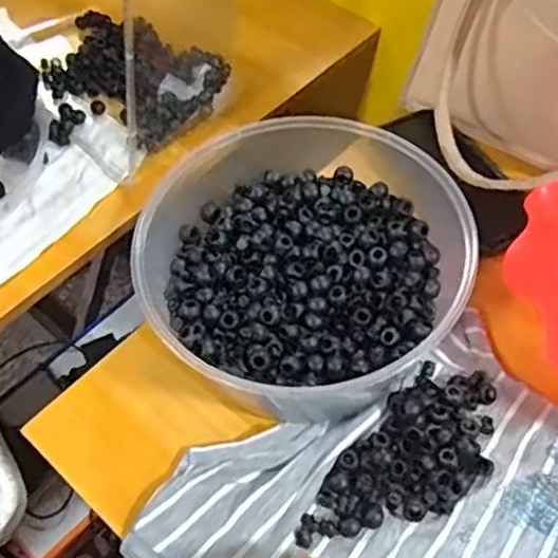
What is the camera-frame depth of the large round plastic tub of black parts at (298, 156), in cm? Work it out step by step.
Opposite edges: (129, 261), (477, 259)
Actual size across the view ≈ 25.4 cm
Size in pixels = √((477 - 129)² + (261 - 259)²) = 348 px
Focal length ≈ 690 px
Depth = focal length · actual size / size in pixels = 690 · 25.4 / 348 = 50.4 cm
